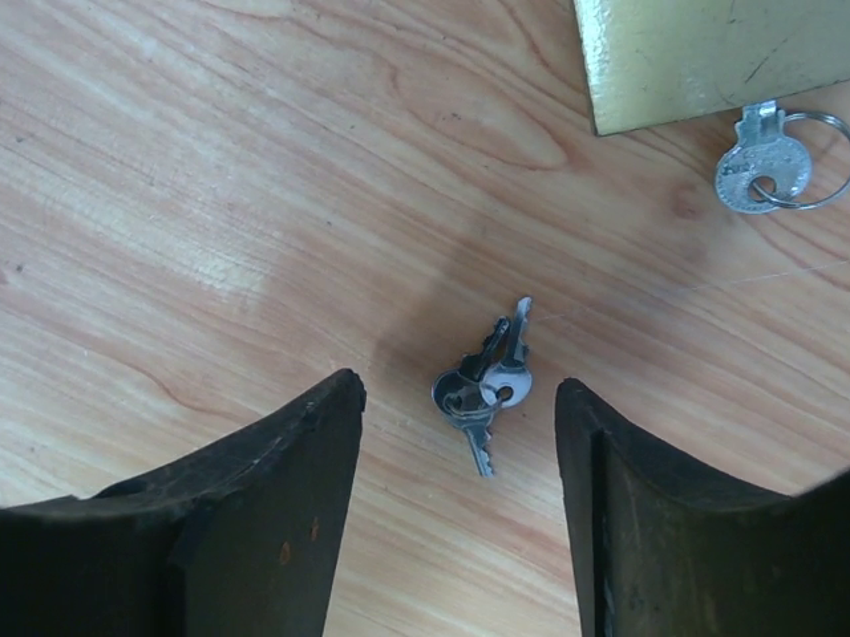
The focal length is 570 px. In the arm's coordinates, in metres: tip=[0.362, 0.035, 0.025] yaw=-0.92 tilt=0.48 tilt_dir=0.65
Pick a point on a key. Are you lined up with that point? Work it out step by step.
Key: pixel (768, 153)
Going straight down, the gripper lands at: (457, 368)
Offset right in the picture ≈ 0.069 m
Offset up in the picture ≈ 0.058 m
Picture right, in the arm's axes = (cos(yaw), sin(yaw)) = (cos(-0.92), sin(-0.92)) = (0.606, -0.796)
Picture up, in the arm's axes = (-sin(yaw), cos(yaw)) = (0.796, 0.606)
Move = offset right × picture right + offset up × picture up = 0.069 × (0.606, -0.796) + 0.058 × (0.796, 0.606) = (0.088, -0.020) m
Goal = tip + move = (0.362, 0.035) + (0.088, -0.020) = (0.450, 0.015) m
Length of the move = √(0.088² + (-0.020)²) = 0.090 m
Lined up (within 0.02 m)? 0.090 ≥ 0.02, so no
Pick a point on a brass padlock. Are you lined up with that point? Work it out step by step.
Brass padlock: pixel (689, 59)
Going straight down, the gripper lands at: (457, 368)
Offset right in the picture ≈ 0.048 m
Offset up in the picture ≈ 0.076 m
Picture right, in the arm's axes = (cos(yaw), sin(yaw)) = (cos(-0.92), sin(-0.92)) = (0.606, -0.796)
Picture up, in the arm's axes = (-sin(yaw), cos(yaw)) = (0.796, 0.606)
Move = offset right × picture right + offset up × picture up = 0.048 × (0.606, -0.796) + 0.076 × (0.796, 0.606) = (0.090, 0.008) m
Goal = tip + move = (0.362, 0.035) + (0.090, 0.008) = (0.452, 0.043) m
Length of the move = √(0.090² + 0.008²) = 0.090 m
Lined up (within 0.02 m)? 0.090 ≥ 0.02, so no
